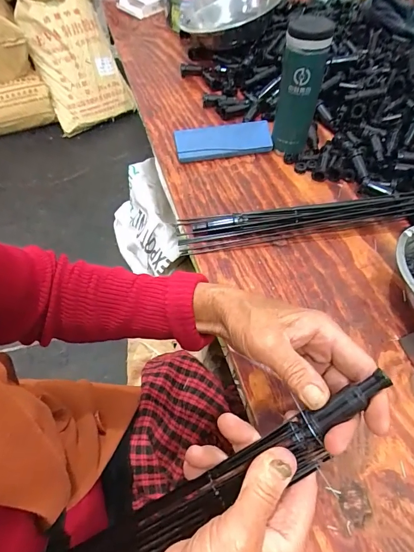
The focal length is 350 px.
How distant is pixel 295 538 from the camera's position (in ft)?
0.712

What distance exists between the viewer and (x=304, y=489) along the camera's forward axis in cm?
23.4

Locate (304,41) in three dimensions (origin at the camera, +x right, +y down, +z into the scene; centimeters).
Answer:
(12.6, -30.1, 44.8)

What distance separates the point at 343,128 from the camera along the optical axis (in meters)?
0.607

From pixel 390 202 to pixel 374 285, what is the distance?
5.10 inches

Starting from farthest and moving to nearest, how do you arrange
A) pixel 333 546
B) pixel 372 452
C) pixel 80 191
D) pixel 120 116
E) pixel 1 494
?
pixel 120 116 > pixel 80 191 > pixel 372 452 > pixel 333 546 > pixel 1 494

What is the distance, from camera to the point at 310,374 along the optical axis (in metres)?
0.254

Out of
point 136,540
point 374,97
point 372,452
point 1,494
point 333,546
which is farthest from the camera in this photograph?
point 374,97

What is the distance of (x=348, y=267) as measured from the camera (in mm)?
456

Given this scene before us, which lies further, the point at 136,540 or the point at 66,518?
the point at 66,518

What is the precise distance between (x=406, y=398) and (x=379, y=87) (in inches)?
20.14

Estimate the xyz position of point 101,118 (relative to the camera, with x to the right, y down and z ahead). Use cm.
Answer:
(-67.4, -100.8, 222.9)

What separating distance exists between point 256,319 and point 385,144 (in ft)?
1.455

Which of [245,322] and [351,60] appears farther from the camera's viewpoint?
[351,60]

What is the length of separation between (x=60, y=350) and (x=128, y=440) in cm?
86.0

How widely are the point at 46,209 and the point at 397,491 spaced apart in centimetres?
193.8

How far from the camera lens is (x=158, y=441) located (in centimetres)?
47.3

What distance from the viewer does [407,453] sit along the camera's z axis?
331mm

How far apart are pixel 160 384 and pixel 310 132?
490mm

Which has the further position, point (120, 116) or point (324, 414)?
point (120, 116)

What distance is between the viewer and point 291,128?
55.7 cm

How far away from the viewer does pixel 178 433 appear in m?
0.493

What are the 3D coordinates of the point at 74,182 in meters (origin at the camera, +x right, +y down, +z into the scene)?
(-0.712, -0.500, 1.870)
